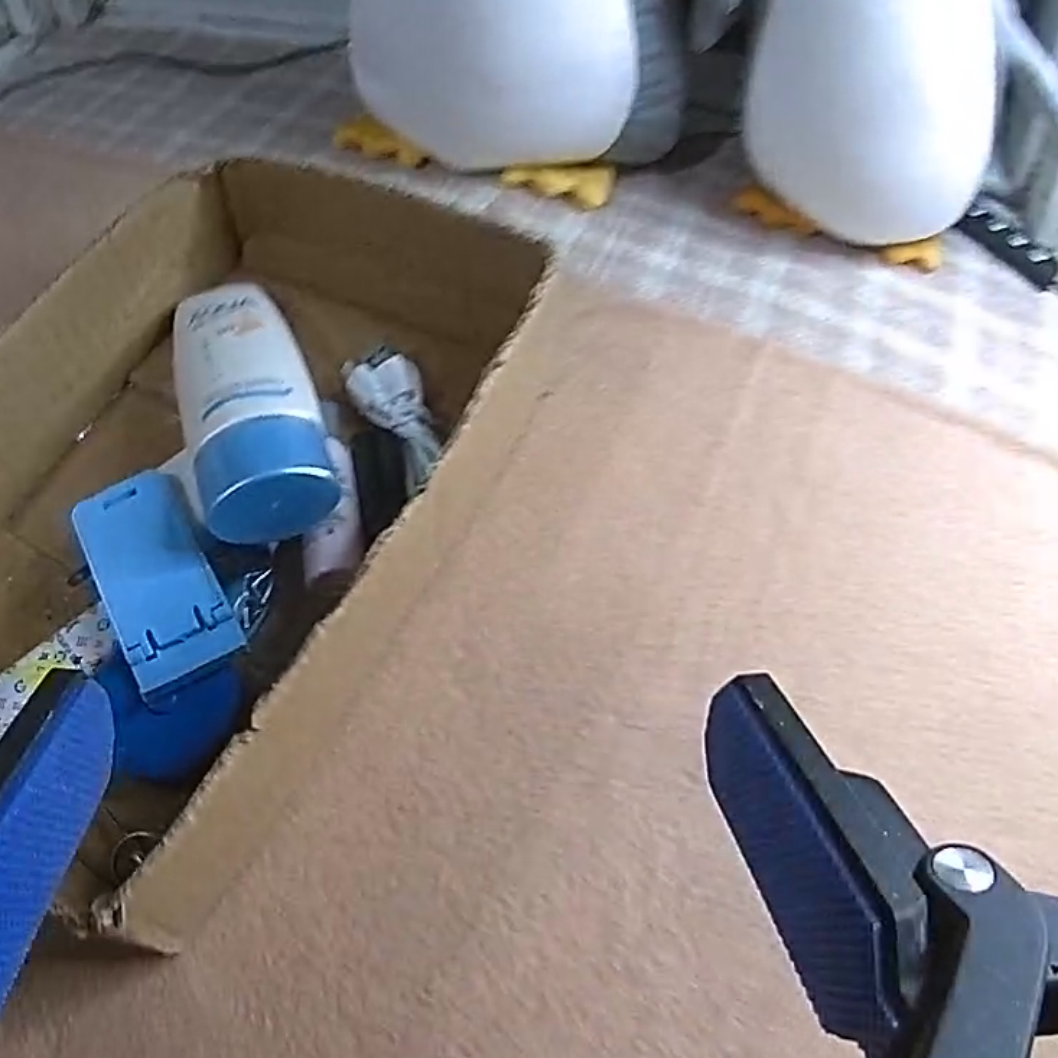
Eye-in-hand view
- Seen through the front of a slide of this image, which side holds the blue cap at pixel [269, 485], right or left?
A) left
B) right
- A
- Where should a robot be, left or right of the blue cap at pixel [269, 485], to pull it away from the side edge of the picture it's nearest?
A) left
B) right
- B
